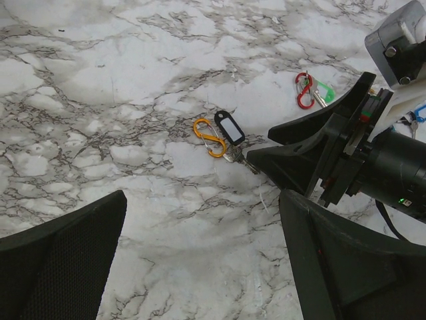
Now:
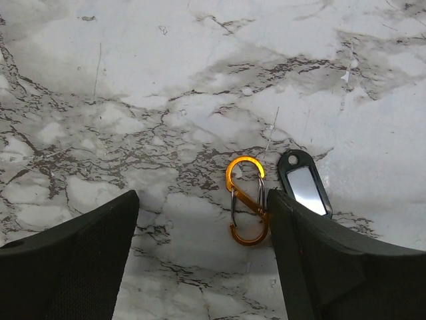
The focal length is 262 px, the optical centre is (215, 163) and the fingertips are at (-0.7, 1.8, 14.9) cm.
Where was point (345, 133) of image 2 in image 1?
[240, 99]
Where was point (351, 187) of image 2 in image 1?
[249, 122]
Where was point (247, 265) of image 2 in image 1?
[214, 169]
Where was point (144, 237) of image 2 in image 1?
[159, 168]
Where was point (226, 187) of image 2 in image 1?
[195, 134]
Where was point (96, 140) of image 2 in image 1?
[120, 125]
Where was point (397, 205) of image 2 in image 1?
[272, 125]
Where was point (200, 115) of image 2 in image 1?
[172, 103]
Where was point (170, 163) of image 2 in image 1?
[163, 128]
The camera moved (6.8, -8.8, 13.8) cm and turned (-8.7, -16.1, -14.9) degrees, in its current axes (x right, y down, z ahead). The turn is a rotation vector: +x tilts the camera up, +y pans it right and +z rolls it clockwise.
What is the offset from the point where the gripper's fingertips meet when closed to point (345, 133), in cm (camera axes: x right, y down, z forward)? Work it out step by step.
Same point in image 1: (240, 99)
Lens distortion: small
With the camera's turn undone = (240, 99) rotated by (8.7, 16.1, 14.9) degrees = (345, 68)
Parallax in y = 68 − 133 = -65 px
Pixels from centre = 68 − 163 = -95 px
Depth = (focal length × move down − pixels from centre × move ahead) / parallax = (262 × (-8.8) − (-95) × 13.8) / (-65) = (-2305.6 − (-1311)) / (-65) = -994.6 / (-65) = 15.3 cm
Right of the camera = (x − centre x) × depth / focal length = (345 − 215) × 15.3 / 262 = 7.6 cm
Down from the camera = (y − centre y) × depth / focal length = (133 − 163) × 15.3 / 262 = -1.8 cm
From the fingertips = (right, down, depth) − fingertips = (7.6, -1.8, 15.3) − (-0.7, 1.8, 14.9) = (8.3, -3.6, 0.4) cm
Would closing now pinch that exact spot? no
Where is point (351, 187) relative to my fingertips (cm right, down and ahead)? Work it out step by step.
Same point in image 1: (249, 122)
Lens distortion: small
With the camera's turn undone = (249, 122) rotated by (8.7, 16.1, 14.9) degrees = (348, 96)
Parallax in y = 96 − 187 = -91 px
Pixels from centre = 96 − 163 = -67 px
Depth = (focal length × move down − pixels from centre × move ahead) / parallax = (262 × (-8.8) − (-67) × 13.8) / (-91) = (-2305.6 − (-924.6)) / (-91) = -1381 / (-91) = 15.2 cm
Right of the camera = (x − centre x) × depth / focal length = (351 − 215) × 15.2 / 262 = 7.9 cm
Down from the camera = (y − centre y) × depth / focal length = (187 − 163) × 15.2 / 262 = 1.4 cm
From the fingertips = (right, down, depth) − fingertips = (7.9, 1.4, 15.2) − (-0.7, 1.8, 14.9) = (8.6, -0.4, 0.3) cm
Would closing now pinch that exact spot? no
